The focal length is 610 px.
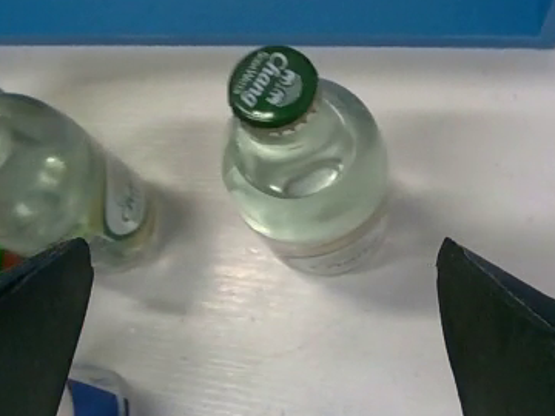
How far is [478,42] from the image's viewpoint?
13.47 inches

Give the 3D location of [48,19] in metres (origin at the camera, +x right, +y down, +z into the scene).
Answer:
(-0.151, -0.125, 0.396)

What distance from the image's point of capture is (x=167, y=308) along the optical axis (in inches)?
13.32

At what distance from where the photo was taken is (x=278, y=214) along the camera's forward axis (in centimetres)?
22.7

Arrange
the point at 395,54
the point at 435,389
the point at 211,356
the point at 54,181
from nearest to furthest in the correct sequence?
the point at 54,181, the point at 435,389, the point at 211,356, the point at 395,54

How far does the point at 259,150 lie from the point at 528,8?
22.6 centimetres

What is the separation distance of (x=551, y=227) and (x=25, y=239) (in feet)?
0.833

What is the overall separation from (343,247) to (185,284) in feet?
0.378

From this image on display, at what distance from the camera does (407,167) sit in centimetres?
33.5

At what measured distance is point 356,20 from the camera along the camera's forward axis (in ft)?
1.168

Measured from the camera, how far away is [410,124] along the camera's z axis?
34.1 cm

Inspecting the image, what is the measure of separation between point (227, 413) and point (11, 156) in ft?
0.564

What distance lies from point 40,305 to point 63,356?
18mm

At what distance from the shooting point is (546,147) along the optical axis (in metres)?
0.324

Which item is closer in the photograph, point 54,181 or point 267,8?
point 54,181

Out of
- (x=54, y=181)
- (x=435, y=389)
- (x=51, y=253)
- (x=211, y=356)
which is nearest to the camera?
(x=51, y=253)

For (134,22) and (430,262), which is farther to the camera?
(134,22)

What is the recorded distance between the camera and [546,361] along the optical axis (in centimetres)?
8.6

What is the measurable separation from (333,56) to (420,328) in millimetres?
165

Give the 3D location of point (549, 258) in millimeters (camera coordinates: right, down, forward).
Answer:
(139, 26, 309)

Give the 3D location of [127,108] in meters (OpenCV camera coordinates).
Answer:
(-0.094, -0.062, 0.377)

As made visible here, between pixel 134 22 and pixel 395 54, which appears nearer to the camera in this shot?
pixel 395 54

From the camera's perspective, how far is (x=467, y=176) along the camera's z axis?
0.328m
